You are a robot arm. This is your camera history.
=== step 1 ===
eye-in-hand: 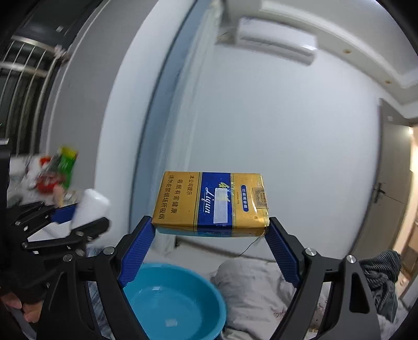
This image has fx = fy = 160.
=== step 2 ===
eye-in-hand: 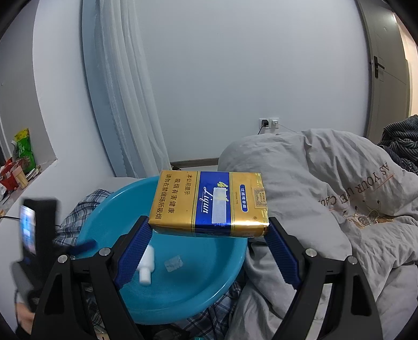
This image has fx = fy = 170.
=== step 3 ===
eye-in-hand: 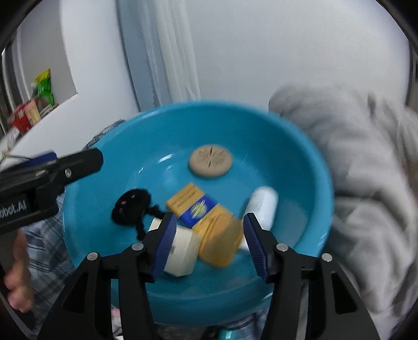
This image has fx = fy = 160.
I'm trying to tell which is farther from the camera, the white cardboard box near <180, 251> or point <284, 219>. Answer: Point <284, 219>
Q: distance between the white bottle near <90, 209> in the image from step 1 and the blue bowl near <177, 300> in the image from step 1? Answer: 20 inches
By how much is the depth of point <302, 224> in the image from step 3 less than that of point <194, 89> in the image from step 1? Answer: 32 inches
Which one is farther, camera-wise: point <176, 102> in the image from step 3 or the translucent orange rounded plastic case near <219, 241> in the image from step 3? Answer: Point <176, 102> in the image from step 3
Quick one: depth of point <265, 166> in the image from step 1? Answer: 52 inches
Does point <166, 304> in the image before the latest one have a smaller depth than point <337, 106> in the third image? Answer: No
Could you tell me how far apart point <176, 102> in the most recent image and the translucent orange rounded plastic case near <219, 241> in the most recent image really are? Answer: 28 inches
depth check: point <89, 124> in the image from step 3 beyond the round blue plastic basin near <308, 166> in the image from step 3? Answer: Yes
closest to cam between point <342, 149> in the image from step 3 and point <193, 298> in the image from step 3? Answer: Point <193, 298> in the image from step 3
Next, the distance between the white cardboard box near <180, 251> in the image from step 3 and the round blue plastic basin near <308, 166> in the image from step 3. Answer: 7 inches
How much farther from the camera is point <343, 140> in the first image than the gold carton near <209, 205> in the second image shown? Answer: 40 inches
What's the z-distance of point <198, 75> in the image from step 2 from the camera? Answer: 43 inches
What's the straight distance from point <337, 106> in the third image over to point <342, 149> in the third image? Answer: 3 inches
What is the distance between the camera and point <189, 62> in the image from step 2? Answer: 40 inches
